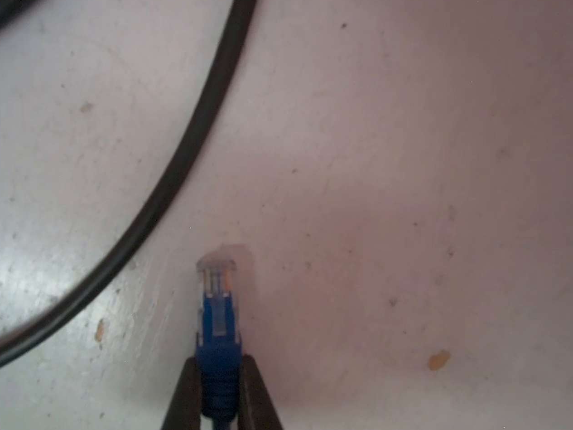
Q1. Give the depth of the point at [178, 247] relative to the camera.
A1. roughly 8.6 centimetres

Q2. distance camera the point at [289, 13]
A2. roughly 8.1 centimetres

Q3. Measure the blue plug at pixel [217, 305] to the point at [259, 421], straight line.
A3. roughly 2.8 centimetres

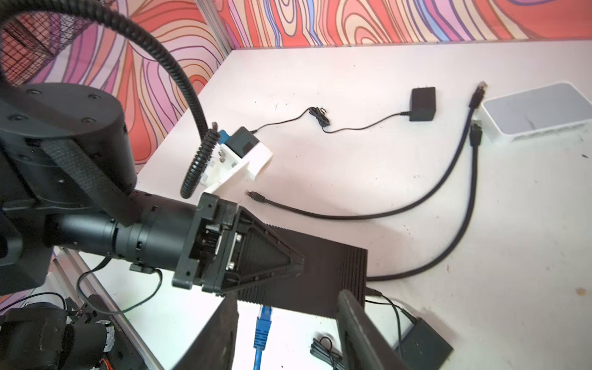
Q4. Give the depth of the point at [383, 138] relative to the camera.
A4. roughly 36.5 centimetres

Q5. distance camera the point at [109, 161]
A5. roughly 13.4 centimetres

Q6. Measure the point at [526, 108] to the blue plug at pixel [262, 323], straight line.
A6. roughly 42.9 centimetres

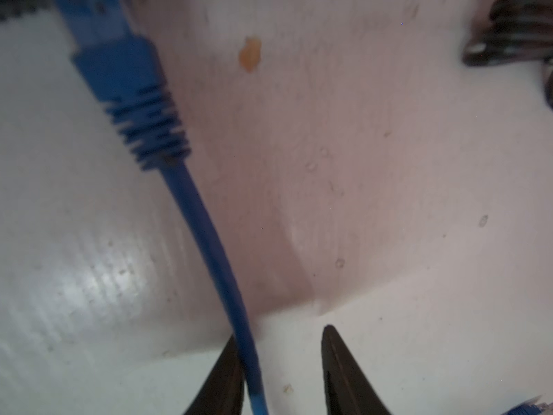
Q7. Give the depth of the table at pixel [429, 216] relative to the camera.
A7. roughly 10.1 centimetres

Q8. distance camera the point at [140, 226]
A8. roughly 7.1 centimetres

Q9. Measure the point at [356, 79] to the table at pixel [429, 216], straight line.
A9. roughly 6.6 centimetres

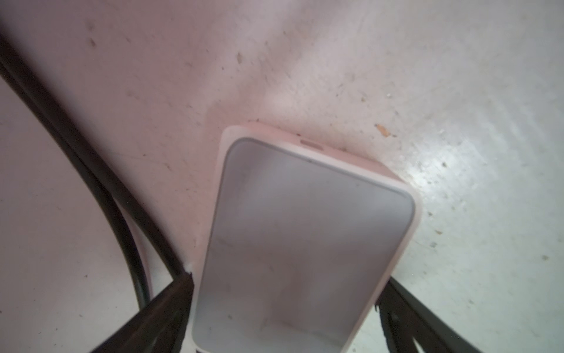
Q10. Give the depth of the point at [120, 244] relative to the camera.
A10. roughly 10.3 centimetres

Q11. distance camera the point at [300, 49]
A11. roughly 7.3 centimetres

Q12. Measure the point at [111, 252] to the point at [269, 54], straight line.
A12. roughly 13.3 centimetres

